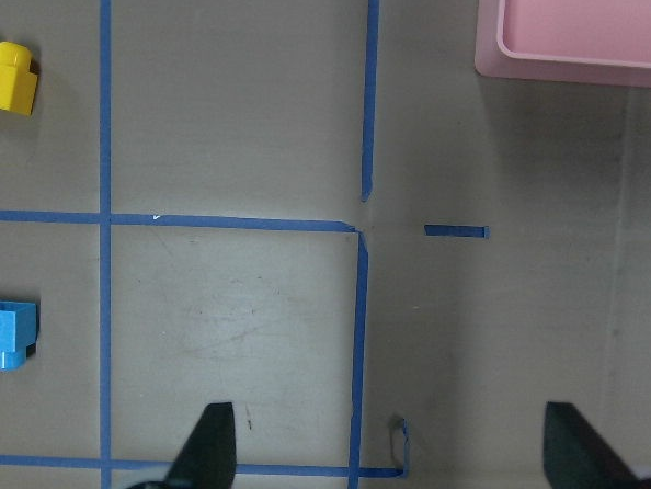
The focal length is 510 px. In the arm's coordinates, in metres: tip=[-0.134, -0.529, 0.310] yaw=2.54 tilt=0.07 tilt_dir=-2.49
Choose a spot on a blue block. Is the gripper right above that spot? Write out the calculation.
Blue block: at (18, 316)
Where the gripper would land: (362, 274)
Gap right in the picture ≈ -0.309 m
Gap up in the picture ≈ -0.027 m
Picture right, in the arm's axes = (cos(yaw), sin(yaw)) = (cos(2.54), sin(2.54)) = (-0.824, 0.566)
Picture up, in the arm's axes = (-sin(yaw), cos(yaw)) = (-0.566, -0.824)
Move = gap right * picture right + gap up * picture up = -0.309 * (-0.824, 0.566) + (-0.027) * (-0.566, -0.824) = (0.270, -0.153) m
Goal = tip + move = (-0.134, -0.529) + (0.270, -0.153) = (0.136, -0.682) m
Length of the move = sqrt(0.270^2 + (-0.153)^2) = 0.310 m
Lined up (within 0.02 m)? 0.310 >= 0.02, so no
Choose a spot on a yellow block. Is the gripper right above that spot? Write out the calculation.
Yellow block: at (18, 82)
Where the gripper would land: (362, 274)
Gap right in the picture ≈ -0.293 m
Gap up in the picture ≈ 0.176 m
Picture right, in the arm's axes = (cos(yaw), sin(yaw)) = (cos(2.54), sin(2.54)) = (-0.824, 0.566)
Picture up, in the arm's axes = (-sin(yaw), cos(yaw)) = (-0.566, -0.824)
Move = gap right * picture right + gap up * picture up = -0.293 * (-0.824, 0.566) + 0.176 * (-0.566, -0.824) = (0.142, -0.311) m
Goal = tip + move = (-0.134, -0.529) + (0.142, -0.311) = (0.008, -0.840) m
Length of the move = sqrt(0.142^2 + (-0.311)^2) = 0.342 m
Lined up (within 0.02 m)? 0.342 >= 0.02, so no
